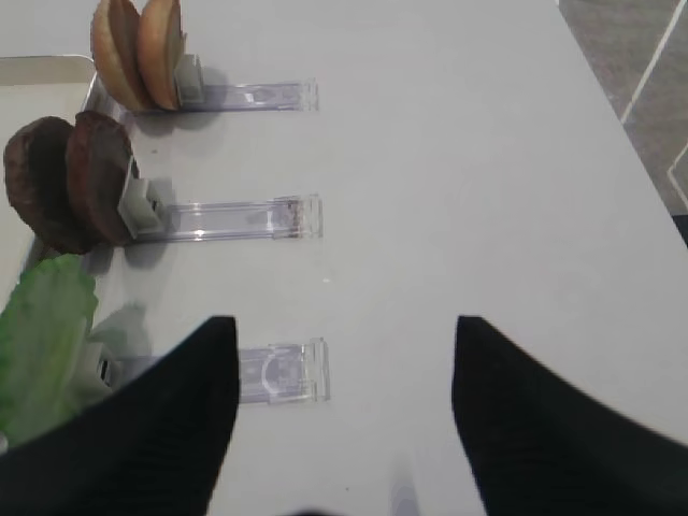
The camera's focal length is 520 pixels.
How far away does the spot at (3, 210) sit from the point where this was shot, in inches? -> 16.1 in
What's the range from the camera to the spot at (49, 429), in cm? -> 27.0 cm
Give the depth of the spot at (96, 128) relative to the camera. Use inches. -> 13.3 in
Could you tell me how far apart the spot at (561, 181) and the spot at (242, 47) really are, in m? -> 0.341 m
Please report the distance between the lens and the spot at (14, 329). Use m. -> 0.244 m
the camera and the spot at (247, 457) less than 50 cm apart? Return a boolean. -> true
